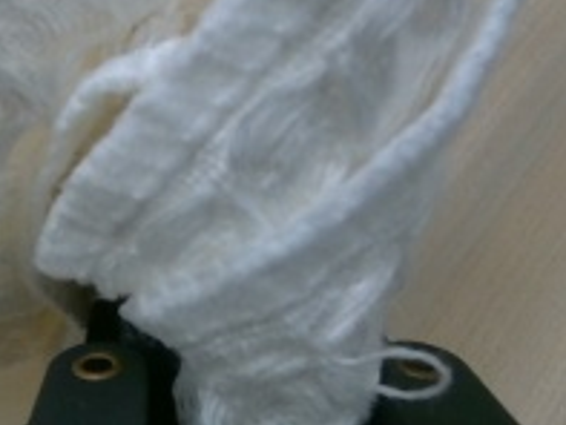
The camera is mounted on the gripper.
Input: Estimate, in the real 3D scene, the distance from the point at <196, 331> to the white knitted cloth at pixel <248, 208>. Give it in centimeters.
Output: 1.4 centimeters.
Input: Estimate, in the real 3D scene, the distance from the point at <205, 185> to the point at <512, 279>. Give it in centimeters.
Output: 12.1 centimeters.
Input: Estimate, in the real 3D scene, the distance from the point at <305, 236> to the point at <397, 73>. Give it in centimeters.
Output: 1.8 centimeters.
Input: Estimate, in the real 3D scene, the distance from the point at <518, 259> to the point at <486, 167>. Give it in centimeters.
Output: 2.6 centimeters.
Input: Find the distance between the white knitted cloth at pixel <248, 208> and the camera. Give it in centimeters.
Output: 6.4 centimeters.
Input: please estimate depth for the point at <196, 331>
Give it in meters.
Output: 0.066 meters.
